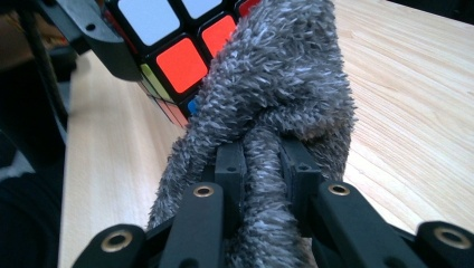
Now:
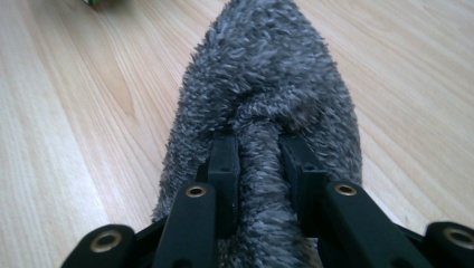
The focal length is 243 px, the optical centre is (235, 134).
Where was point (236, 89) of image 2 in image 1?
moved
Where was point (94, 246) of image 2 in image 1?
on the gripper
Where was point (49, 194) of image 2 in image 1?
out of view
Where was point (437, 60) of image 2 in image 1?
out of view
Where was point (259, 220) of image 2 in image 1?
moved
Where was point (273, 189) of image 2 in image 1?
moved
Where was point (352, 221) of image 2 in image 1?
on the gripper
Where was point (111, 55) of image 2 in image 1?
hidden
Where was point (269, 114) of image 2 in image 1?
moved
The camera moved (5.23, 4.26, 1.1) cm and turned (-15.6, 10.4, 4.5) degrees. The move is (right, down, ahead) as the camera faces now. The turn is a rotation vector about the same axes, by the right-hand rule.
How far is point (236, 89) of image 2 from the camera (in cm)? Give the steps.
In image 1: it moved, so can't triangulate
Depth ≈ 9.1 cm
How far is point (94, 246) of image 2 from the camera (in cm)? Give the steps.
In image 1: it moves with the camera, so can't triangulate
Depth ≈ 5.4 cm
